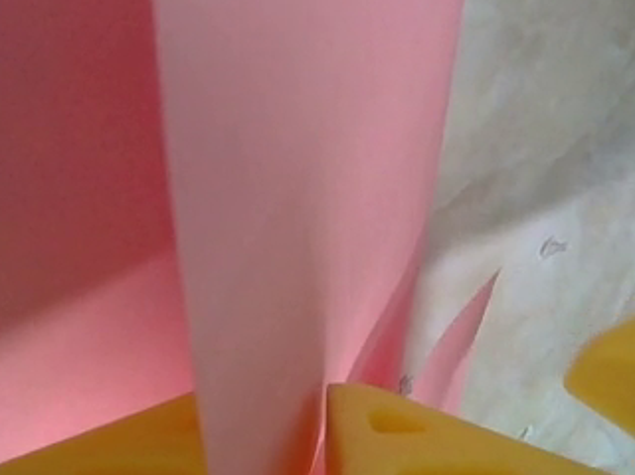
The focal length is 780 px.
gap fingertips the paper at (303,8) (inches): 2
